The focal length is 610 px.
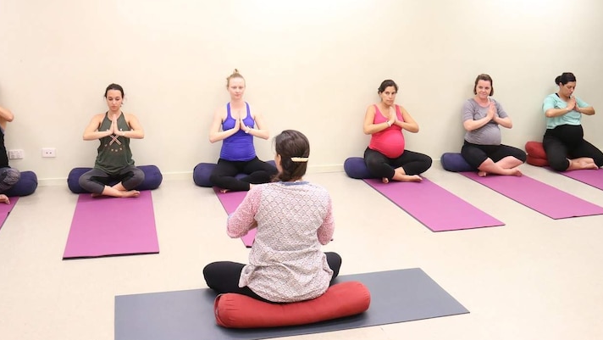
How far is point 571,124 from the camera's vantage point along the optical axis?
255 inches

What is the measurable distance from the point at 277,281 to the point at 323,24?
11.2 ft

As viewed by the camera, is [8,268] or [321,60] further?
[321,60]

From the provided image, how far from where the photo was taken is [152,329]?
2.97 m

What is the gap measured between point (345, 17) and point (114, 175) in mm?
2616

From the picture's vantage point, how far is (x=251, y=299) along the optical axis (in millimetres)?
3005

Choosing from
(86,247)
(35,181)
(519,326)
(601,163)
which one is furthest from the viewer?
(601,163)

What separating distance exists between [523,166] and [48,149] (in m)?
4.71

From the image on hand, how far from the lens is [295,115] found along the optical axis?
5904 millimetres

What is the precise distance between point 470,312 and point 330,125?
306cm

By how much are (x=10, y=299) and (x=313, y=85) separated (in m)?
3.50

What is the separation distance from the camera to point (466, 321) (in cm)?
319

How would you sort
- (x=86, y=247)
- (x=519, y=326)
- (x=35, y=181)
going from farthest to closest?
1. (x=35, y=181)
2. (x=86, y=247)
3. (x=519, y=326)

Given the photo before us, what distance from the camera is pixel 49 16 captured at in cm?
508

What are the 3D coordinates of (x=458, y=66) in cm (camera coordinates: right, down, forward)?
(161, -106, 630)

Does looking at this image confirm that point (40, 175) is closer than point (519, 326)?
No

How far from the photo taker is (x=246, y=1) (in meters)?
5.51

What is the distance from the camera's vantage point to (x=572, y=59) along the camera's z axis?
263 inches

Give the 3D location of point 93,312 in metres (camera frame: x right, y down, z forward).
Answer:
(-1.08, 0.74, 3.12)

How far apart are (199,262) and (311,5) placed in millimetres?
2961

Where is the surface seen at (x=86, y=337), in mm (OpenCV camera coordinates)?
(-1025, 801, 2882)

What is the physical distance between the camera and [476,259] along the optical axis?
3990mm

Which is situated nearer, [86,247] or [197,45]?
[86,247]
